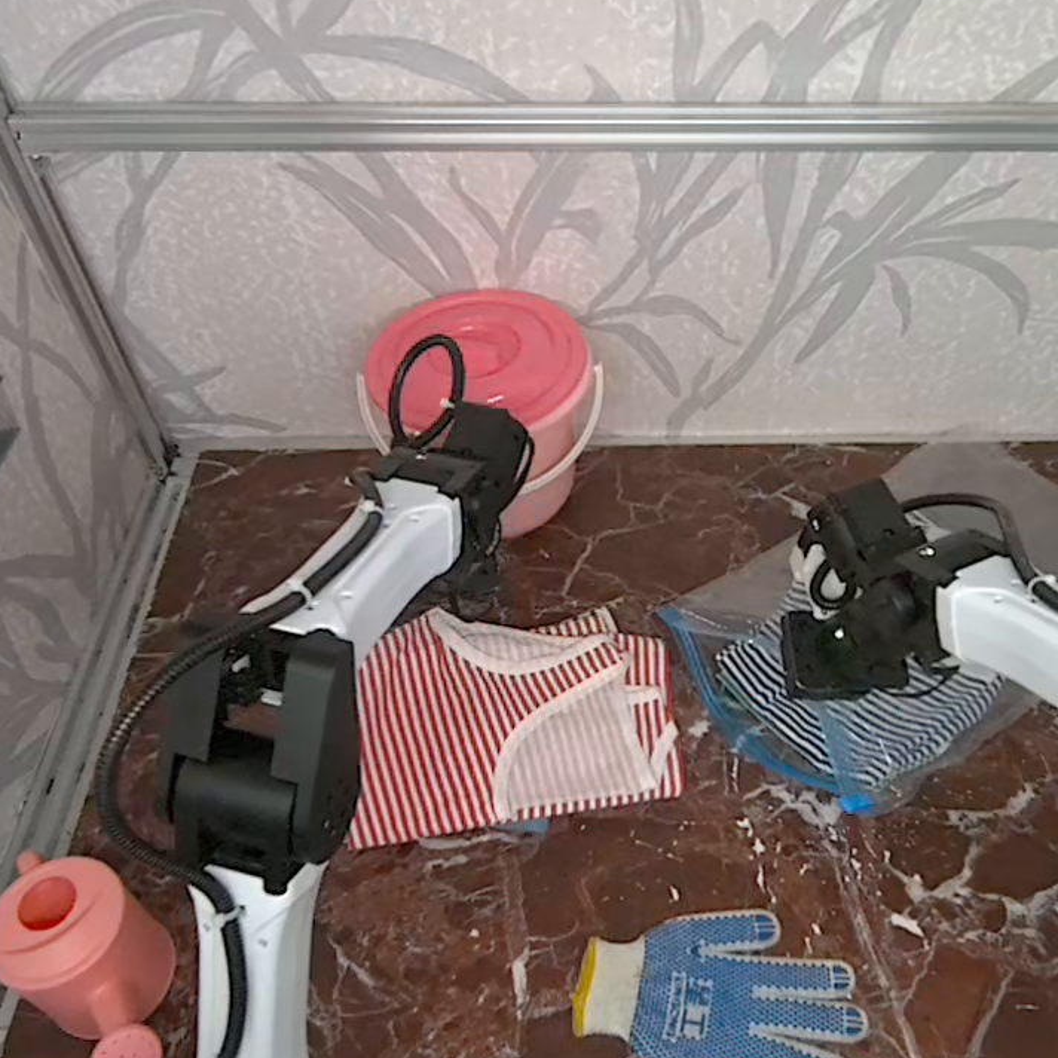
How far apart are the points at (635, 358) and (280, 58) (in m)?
0.45
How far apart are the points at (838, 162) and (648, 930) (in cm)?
70.2
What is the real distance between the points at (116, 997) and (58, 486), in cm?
52.8
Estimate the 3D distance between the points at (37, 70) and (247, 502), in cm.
44.9
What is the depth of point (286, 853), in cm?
56.9
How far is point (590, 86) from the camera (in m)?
0.96
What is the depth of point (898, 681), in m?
0.88
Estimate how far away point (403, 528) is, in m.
0.69
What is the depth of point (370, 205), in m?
1.04
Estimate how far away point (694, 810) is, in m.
0.95
